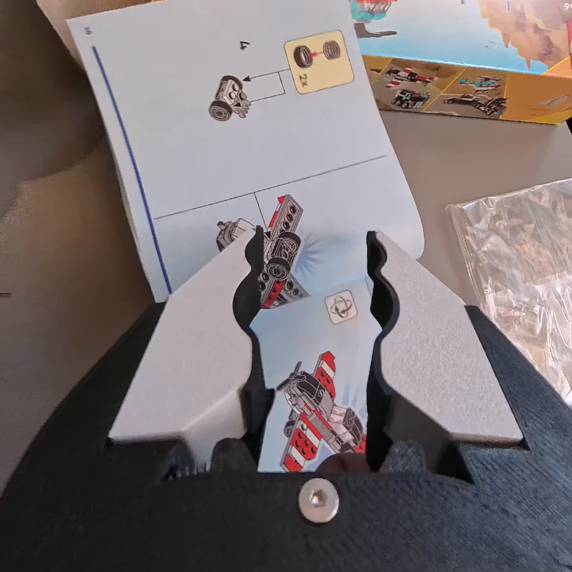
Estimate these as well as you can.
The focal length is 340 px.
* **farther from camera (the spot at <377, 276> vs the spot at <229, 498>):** the spot at <377, 276>
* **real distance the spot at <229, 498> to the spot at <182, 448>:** 16mm
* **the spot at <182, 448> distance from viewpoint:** 66mm
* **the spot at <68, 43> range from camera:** 175mm
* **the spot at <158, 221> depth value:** 154mm
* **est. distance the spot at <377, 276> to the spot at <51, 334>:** 167mm
